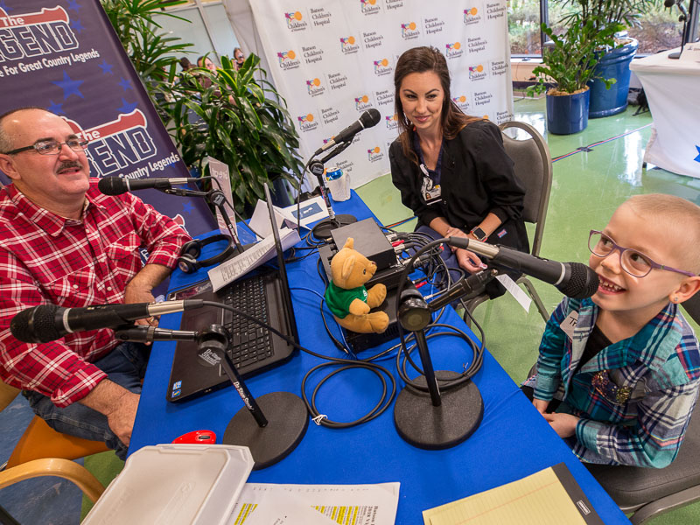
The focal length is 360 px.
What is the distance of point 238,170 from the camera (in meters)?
2.47

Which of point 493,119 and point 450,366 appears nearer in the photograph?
point 450,366

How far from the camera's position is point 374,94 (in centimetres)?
362

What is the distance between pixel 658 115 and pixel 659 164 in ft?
1.20

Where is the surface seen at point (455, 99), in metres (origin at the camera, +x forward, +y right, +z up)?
(3.84, 1.12, 1.73)

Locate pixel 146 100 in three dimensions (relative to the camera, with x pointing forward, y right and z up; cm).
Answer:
(234, -131, 105)

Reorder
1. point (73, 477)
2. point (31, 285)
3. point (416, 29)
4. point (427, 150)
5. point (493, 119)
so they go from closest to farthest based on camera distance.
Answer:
point (73, 477) < point (31, 285) < point (427, 150) < point (416, 29) < point (493, 119)

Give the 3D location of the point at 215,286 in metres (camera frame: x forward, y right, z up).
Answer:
(1.32, -0.49, -0.09)

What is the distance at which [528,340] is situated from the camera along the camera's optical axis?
1.80 metres

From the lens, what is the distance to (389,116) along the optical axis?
150 inches

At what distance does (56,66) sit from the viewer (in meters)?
2.03

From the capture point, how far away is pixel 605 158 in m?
3.21

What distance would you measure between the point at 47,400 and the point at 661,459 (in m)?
1.77

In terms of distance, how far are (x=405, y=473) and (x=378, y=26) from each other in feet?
12.2

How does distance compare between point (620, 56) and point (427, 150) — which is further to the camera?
point (620, 56)

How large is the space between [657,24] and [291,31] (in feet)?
13.1

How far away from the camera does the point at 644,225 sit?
28.4 inches

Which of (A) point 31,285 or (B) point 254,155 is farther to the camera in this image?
(B) point 254,155

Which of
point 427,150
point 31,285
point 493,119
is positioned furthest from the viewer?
point 493,119

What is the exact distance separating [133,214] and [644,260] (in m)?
1.84

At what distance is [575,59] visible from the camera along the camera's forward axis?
3500 millimetres

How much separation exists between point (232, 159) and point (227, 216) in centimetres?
114

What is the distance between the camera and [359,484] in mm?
666
